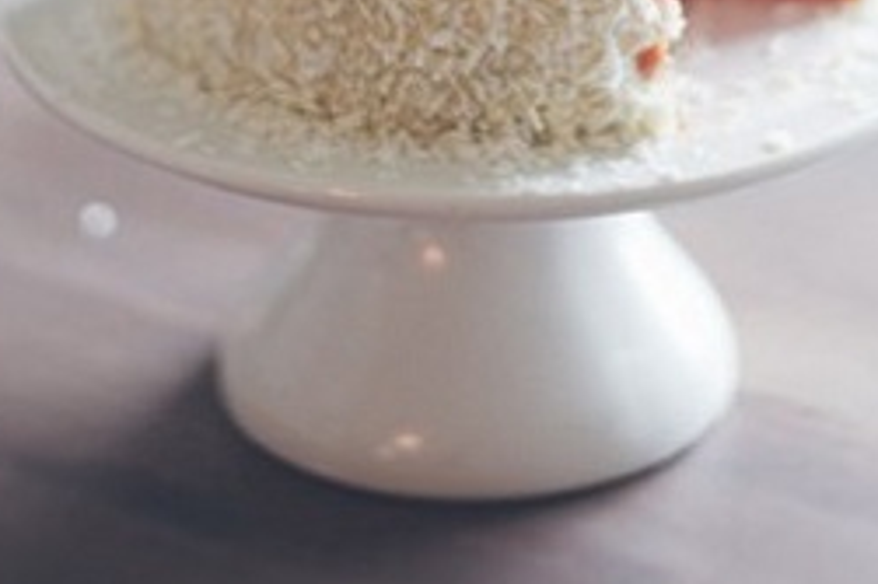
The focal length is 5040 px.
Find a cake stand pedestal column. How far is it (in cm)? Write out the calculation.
Position in the image: (484, 354)
Opposite edges: (222, 365), (736, 347)
Size in the image = √((736 - 222)² + (365 - 347)²) = 514 px
Real size ≈ 10.1 cm
Distance = focal length × real size / size in the image = 5040 × 10.1 / 514 = 99.0 cm
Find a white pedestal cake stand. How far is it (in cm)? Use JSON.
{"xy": [484, 250], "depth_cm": 98.8}
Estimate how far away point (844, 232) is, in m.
1.094
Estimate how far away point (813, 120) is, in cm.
95.9
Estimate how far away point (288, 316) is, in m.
1.011
